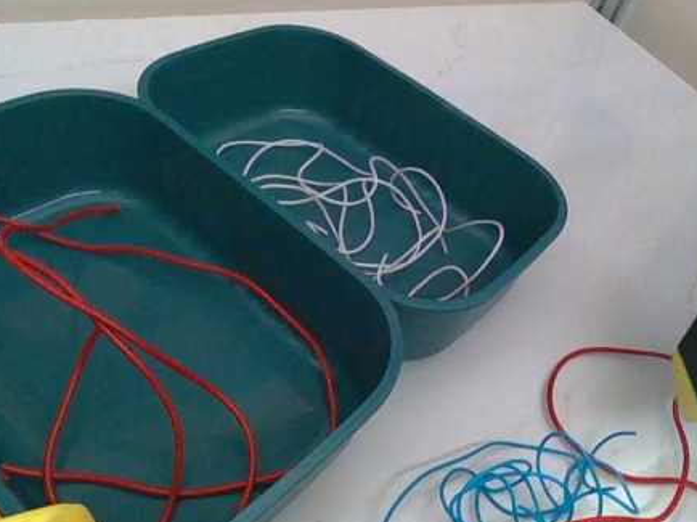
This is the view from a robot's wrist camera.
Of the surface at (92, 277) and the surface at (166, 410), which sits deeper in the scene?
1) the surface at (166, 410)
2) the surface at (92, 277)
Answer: 2)
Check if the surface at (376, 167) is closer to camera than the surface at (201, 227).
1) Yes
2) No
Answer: 2)
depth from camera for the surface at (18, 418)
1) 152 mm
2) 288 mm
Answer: 2)
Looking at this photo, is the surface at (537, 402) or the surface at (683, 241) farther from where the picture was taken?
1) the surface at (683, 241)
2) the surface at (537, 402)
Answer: 1)
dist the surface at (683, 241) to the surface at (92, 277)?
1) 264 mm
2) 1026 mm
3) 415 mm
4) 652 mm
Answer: 3)
